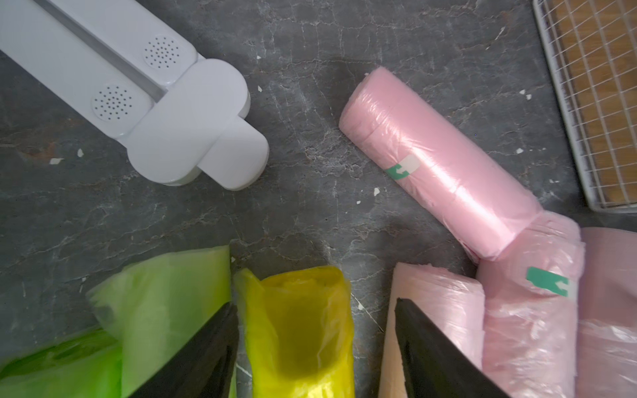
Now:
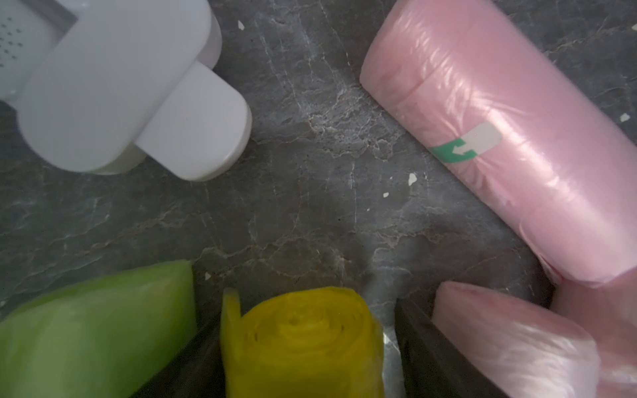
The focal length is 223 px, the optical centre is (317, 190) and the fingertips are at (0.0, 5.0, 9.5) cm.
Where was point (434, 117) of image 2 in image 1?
[382, 151]
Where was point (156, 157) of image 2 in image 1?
[209, 174]
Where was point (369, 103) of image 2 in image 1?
[346, 140]
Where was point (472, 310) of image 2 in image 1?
[411, 272]
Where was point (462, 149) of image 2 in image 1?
[401, 170]
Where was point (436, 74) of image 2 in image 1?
[380, 127]
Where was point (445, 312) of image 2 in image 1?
[397, 278]
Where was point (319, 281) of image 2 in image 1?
[312, 263]
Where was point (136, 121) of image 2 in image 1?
[199, 152]
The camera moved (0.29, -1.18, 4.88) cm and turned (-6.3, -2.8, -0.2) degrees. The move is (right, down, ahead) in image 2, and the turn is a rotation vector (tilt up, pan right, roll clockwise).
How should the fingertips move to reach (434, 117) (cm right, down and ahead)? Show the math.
In image 1: (382, 151)
Lens distortion: small
Corrected for the turn = (382, 151) rotated by (6.3, 2.8, 0.2) degrees = (396, 125)
Shift in x = 396 - 434 = -38 px
Pixels from centre = 396 - 317 = 79 px
Depth = (focal length × move right - pixels from centre × move ahead) / shift = (223 × 0.29 - 79 × 4.88) / (-38) = (64.67 - 385.52) / (-38) = -320.85 / (-38) = 8.4 cm
Right of the camera ≈ 4.4 cm
Down from the camera ≈ -2.6 cm
Offset = (right, down, depth) - fingertips = (4.4, -2.6, 8.4) - (0.0, 5.0, 9.5) = (4.4, -7.6, -1.1) cm
Would the fingertips close on that exact spot? no
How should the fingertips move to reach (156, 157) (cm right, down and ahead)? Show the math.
In image 1: (209, 174)
Lens distortion: small
Corrected for the turn = (209, 174) rotated by (6.3, 2.8, 0.2) degrees = (221, 149)
Shift in x = 221 - 156 = 65 px
Pixels from centre = 221 - 317 = -96 px
Depth = (focal length × move right - pixels from centre × move ahead) / shift = (223 × 0.29 - (-96) × 4.88) / 65 = (64.67 - (-468.48)) / 65 = 533.15 / 65 = 8.2 cm
Right of the camera = (x - centre x) × depth / focal length = (156 - 317) × 8.2 / 223 = -5.9 cm
Down from the camera = (y - centre y) × depth / focal length = (157 - 190) × 8.2 / 223 = -1.2 cm
Offset = (right, down, depth) - fingertips = (-5.9, -1.2, 8.2) - (0.0, 5.0, 9.5) = (-5.9, -6.2, -1.3) cm
Would the fingertips close on that exact spot? no
